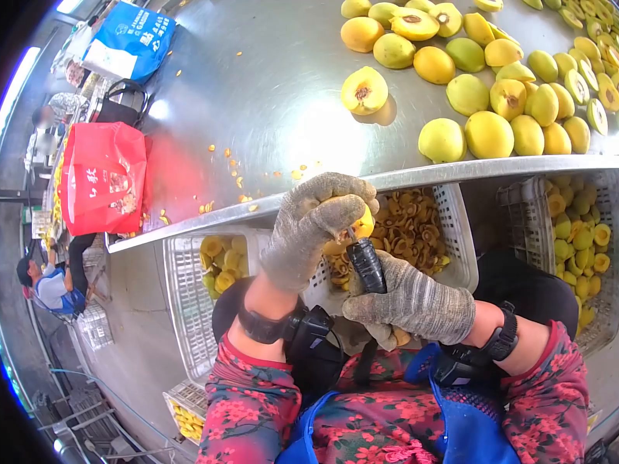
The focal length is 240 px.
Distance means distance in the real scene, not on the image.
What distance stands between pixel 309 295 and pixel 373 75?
0.424 m

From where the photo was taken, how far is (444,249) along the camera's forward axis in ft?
1.780

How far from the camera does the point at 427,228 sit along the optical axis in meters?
0.534

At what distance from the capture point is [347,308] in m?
0.200

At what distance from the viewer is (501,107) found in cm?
19.6

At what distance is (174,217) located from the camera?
430 mm

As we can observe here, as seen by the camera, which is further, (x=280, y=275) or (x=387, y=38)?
(x=387, y=38)

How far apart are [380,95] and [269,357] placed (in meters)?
0.348

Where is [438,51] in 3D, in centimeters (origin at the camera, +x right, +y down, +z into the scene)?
(17.0, -25.7, 22.4)

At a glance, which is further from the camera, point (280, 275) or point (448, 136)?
point (448, 136)

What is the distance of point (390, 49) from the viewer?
0.246 metres

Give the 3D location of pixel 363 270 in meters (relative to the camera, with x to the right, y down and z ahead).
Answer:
(0.048, 0.035, 0.207)

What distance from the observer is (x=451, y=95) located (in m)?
0.238

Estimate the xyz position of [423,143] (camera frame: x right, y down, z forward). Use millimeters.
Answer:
(134, -108, 248)

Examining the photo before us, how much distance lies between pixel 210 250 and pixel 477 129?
0.737 m

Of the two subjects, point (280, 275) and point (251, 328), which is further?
point (251, 328)

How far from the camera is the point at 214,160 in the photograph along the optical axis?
1.280 feet

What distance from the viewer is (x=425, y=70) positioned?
0.242m

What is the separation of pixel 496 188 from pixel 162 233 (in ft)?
2.828

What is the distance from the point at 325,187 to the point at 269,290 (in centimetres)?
10.7

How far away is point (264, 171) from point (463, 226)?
35.6 cm
